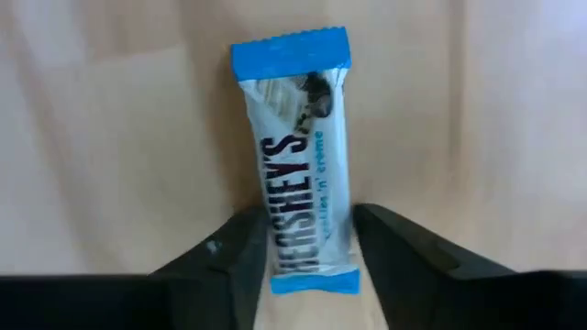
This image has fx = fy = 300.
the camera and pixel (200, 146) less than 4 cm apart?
Nope
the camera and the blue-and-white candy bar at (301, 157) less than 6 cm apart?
Nope
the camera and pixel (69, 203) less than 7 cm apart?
Nope
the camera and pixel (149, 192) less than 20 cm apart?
Yep
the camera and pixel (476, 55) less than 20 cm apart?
Yep
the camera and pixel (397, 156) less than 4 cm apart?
Nope
